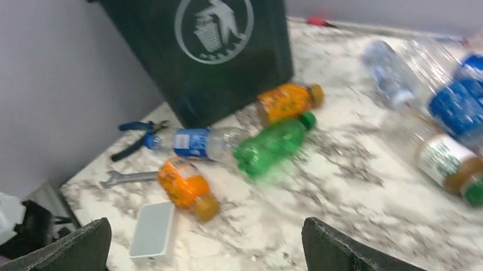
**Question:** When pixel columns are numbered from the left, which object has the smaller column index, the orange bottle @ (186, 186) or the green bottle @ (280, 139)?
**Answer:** the orange bottle

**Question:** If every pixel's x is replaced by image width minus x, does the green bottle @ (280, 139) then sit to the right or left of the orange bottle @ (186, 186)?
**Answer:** left

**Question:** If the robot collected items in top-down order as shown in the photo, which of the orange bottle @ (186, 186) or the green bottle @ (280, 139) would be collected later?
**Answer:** the orange bottle

